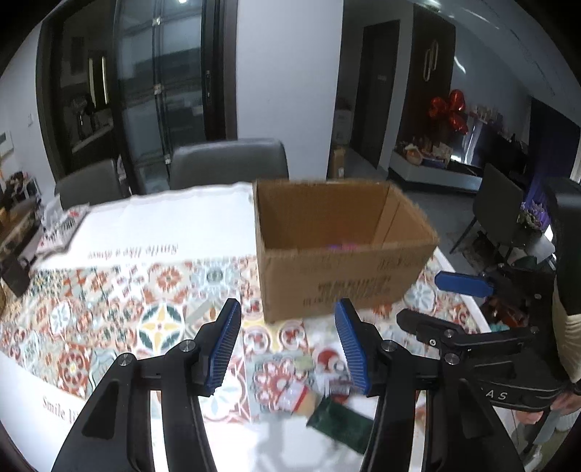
Need depth of the patterned cloth at pixel [109, 312] from the camera. Report lengths in cm. Roughly is fine. Use a full sentence. The patterned cloth at pixel [109, 312] appears at a camera distance of 30 cm.
What depth would a depth sensor at the camera report for the spot at [257, 198]? Report lengths in cm. Roughly is fine. Use a full sentence. The image puts the spot at [257, 198] at a depth of 30 cm.
From where this photo was taken, how far away is the spot at [100, 308]? Report lengths in cm. Roughly is fine. Use a full sentence. In this image, the depth of the spot at [100, 308] is roughly 30 cm.
